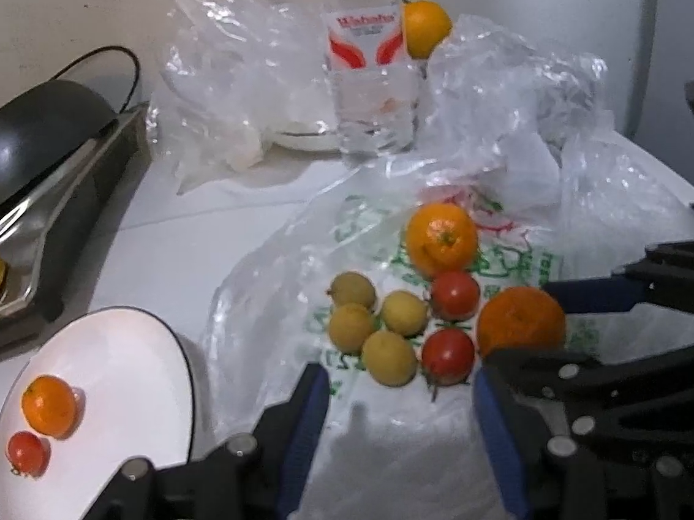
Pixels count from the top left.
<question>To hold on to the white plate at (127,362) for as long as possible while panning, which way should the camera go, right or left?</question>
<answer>left</answer>
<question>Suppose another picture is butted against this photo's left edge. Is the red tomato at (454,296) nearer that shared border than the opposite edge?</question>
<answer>no</answer>
